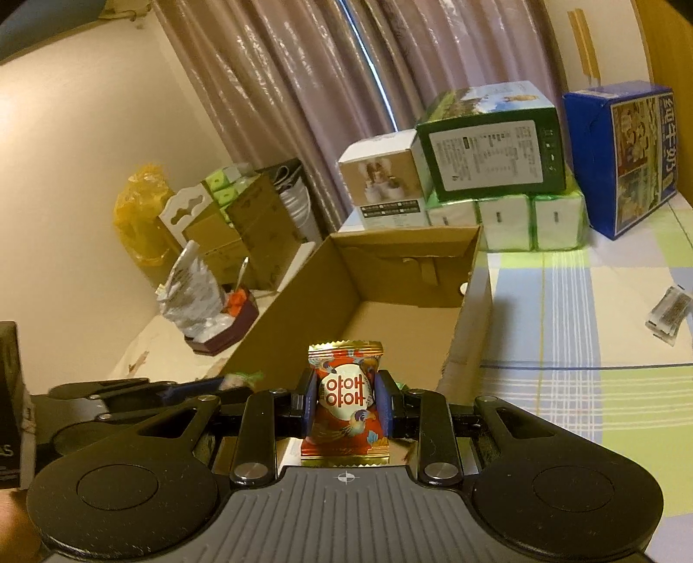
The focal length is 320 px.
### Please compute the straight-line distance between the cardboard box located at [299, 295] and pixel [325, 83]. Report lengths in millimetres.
1360 millimetres

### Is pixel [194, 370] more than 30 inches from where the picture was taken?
Yes

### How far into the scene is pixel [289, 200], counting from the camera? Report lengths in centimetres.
149.8 centimetres

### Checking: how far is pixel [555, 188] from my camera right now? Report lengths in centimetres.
36.9 centimetres

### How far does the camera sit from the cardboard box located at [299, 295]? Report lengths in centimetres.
40.3 centimetres

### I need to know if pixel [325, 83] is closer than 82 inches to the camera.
Yes

